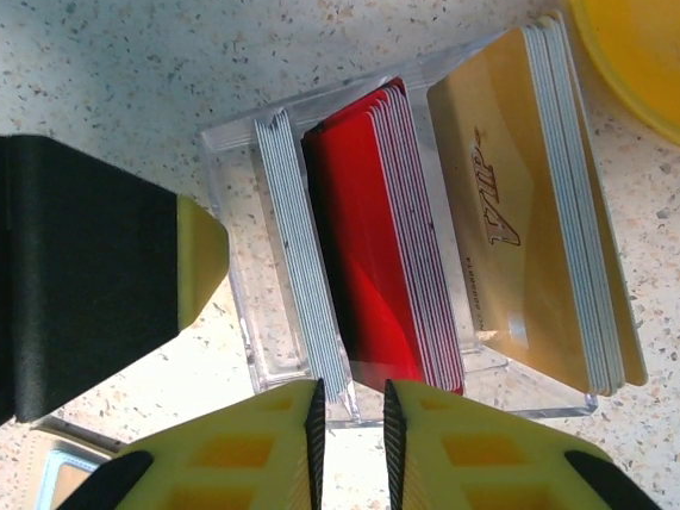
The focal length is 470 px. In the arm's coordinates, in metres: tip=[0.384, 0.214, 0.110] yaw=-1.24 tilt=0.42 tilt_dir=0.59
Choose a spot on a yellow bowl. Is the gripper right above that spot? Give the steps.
Yellow bowl: pixel (655, 45)
Spot straight below the gripper: (370, 337)
Error right in the image ≈ 0.098 m
Error up in the image ≈ 0.094 m
Image right, in the arm's axes = (cos(yaw), sin(yaw)) = (cos(-1.24), sin(-1.24)) = (0.325, -0.946)
Image up, in the arm's axes = (-sin(yaw), cos(yaw)) = (0.946, 0.325)
Move = error right × image right + error up × image up = 0.098 × (0.325, -0.946) + 0.094 × (0.946, 0.325) = (0.121, -0.062) m
Target = tip + move = (0.384, 0.214) + (0.121, -0.062) = (0.505, 0.152) m
Distance to move = √(0.121² + (-0.062)²) = 0.136 m
Lined up (within 0.02 m)? 0.136 ≥ 0.02, so no
